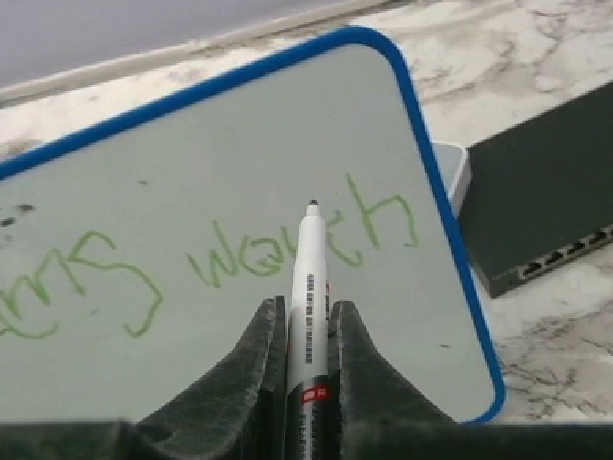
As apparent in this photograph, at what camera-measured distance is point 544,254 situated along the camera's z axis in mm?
353

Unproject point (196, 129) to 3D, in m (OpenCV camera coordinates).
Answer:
(-0.041, -0.038, 0.236)

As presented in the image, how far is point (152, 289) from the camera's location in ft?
0.868

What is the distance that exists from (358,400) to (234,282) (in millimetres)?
180

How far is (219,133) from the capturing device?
23.7 centimetres

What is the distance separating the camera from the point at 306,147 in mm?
239

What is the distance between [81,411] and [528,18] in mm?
450

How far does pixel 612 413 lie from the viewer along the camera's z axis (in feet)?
1.023

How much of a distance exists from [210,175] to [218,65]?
397 mm

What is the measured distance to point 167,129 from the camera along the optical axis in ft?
0.777

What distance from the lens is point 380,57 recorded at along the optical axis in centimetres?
22.7

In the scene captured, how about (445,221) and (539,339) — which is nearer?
(445,221)

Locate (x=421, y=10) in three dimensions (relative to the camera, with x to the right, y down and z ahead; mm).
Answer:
(106, -201, 562)

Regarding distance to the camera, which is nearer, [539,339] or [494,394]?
[494,394]

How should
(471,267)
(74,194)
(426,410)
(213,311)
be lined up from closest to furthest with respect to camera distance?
(426,410), (74,194), (213,311), (471,267)

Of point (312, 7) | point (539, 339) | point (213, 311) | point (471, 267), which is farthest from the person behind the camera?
point (312, 7)

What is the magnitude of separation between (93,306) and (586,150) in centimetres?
30.6

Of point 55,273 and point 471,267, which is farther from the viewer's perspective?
point 471,267

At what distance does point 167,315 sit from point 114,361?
0.119ft

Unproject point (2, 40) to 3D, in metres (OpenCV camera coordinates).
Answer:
(-0.323, -0.202, 0.673)

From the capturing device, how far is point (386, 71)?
229 millimetres

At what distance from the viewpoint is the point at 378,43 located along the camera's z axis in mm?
227

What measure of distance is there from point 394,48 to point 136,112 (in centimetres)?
9.9
